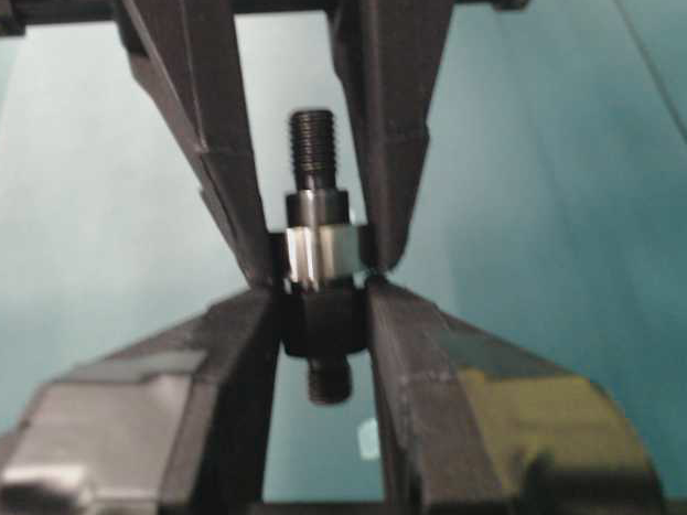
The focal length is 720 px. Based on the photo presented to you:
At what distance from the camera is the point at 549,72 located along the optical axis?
311mm

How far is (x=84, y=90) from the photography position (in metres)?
0.358

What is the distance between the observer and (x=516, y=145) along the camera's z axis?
0.970ft

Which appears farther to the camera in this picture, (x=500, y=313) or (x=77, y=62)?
(x=77, y=62)

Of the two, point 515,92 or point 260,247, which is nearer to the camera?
point 260,247

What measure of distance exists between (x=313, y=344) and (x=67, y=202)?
0.214 meters

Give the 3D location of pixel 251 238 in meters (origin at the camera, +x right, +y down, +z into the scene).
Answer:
(-0.019, -0.004, 0.147)

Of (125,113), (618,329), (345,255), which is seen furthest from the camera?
(125,113)

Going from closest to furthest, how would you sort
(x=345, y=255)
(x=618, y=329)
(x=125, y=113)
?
1. (x=345, y=255)
2. (x=618, y=329)
3. (x=125, y=113)

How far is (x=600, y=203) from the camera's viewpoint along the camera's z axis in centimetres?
27.3

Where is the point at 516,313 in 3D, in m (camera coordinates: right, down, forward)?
(0.062, 0.020, 0.257)

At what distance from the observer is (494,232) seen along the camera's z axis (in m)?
0.277

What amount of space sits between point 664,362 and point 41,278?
0.804 ft

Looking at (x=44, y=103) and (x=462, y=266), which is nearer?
(x=462, y=266)

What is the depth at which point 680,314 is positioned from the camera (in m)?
0.244

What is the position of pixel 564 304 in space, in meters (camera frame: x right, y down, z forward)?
(0.078, 0.017, 0.255)

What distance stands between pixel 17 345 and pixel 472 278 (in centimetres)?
18.3

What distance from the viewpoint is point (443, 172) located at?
296 millimetres

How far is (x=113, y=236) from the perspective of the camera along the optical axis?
30.7 cm

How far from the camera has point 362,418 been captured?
0.846 ft

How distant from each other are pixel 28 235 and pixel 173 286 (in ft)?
0.263

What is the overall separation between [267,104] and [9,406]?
167 mm

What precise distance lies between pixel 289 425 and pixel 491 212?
0.370 ft
